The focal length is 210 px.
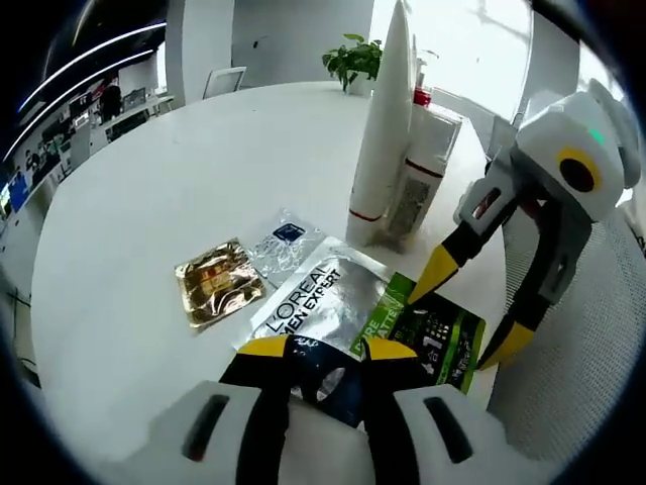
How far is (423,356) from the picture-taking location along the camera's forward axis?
0.118 m

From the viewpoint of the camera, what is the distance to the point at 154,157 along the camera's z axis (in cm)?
29.1

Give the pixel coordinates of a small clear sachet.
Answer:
(285, 240)

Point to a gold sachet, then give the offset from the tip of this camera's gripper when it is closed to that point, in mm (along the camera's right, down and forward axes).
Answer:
(217, 281), offset (-81, -21, 20)

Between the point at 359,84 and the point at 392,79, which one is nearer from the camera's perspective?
the point at 392,79

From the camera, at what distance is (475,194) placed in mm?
113

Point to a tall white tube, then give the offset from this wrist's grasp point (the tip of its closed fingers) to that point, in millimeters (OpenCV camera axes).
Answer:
(384, 121), offset (34, -119, -20)

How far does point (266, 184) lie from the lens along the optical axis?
0.770ft

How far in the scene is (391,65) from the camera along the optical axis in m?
0.077

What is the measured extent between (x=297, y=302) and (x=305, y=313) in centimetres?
1.0

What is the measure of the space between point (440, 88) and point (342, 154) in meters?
2.298

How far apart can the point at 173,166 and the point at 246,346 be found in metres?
0.326

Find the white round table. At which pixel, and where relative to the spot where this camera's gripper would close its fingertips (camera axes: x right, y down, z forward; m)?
(151, 202), offset (-0.224, -0.101, 0.077)

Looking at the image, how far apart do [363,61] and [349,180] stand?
0.830 metres

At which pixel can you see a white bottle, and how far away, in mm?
(424, 162), 121 mm

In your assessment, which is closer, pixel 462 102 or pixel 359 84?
pixel 359 84

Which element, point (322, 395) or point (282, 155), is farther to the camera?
point (282, 155)

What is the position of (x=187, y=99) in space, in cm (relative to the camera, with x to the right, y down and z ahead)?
(-167.5, -169.2, 168.7)

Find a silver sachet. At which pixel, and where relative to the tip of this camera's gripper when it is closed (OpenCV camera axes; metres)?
[323,298], offset (-0.001, -0.012, 0.019)

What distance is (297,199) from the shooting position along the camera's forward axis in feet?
0.719

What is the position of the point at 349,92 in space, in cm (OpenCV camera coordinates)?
(10.3, -71.6, 83.8)

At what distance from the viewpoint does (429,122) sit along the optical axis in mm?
105

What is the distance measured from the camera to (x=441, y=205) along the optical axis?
0.246 meters
